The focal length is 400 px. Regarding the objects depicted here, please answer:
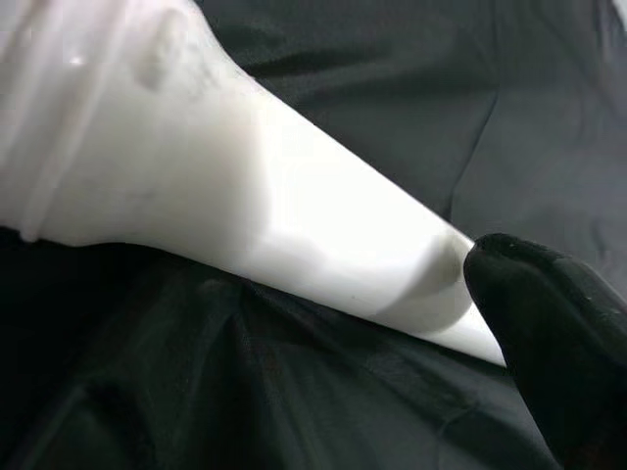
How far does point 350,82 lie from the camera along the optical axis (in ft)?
0.403

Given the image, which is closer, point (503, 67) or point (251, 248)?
point (251, 248)

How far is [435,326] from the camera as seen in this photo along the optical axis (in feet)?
0.344

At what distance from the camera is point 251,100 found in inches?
2.58

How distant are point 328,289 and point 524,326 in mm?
39

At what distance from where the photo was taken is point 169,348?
0.077 m

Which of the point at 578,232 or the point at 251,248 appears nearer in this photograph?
the point at 251,248

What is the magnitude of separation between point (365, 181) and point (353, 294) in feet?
0.085

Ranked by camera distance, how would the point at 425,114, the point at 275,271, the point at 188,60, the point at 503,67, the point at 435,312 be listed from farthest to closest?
the point at 503,67, the point at 425,114, the point at 435,312, the point at 275,271, the point at 188,60

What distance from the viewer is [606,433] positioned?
56mm

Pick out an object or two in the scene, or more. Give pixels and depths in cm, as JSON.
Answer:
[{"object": "leg", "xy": [245, 196], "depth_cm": 6.6}]

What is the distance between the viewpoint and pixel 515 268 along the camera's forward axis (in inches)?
3.02

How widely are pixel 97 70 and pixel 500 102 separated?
19.4 cm

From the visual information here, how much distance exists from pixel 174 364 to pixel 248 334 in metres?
0.025

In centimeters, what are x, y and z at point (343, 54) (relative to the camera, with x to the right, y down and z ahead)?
(0.8, -5.4, 11.9)

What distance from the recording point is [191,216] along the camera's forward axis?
0.213ft

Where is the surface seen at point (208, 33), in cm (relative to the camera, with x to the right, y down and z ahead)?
(-1.7, -3.0, 6.0)

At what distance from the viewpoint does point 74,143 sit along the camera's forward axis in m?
0.058
